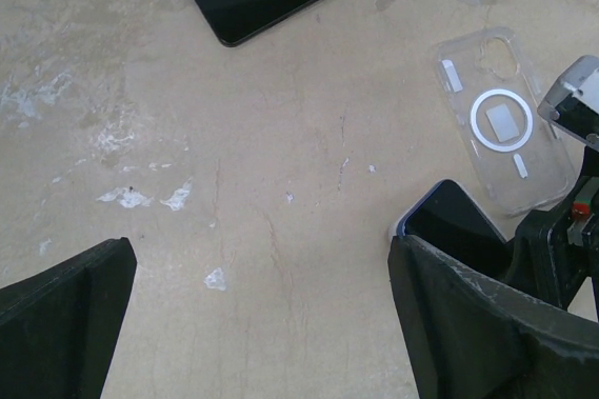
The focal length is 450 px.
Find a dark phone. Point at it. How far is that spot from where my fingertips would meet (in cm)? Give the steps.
Where the fingertips would meet: at (263, 246), depth: about 14.8 cm
Dark phone: at (445, 220), depth: about 34.5 cm
Forward = object depth - fingertip depth = 34.5 - 14.8 = 19.7 cm
Right of the fingertips: about 12.9 cm
Down from the fingertips: about 1.4 cm
Straight-line distance = sqrt(forward^2 + right^2 + down^2) = sqrt(19.7^2 + 12.9^2 + 1.4^2) = 23.6 cm
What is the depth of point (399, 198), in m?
0.36
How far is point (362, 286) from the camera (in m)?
0.35
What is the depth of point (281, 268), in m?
0.35
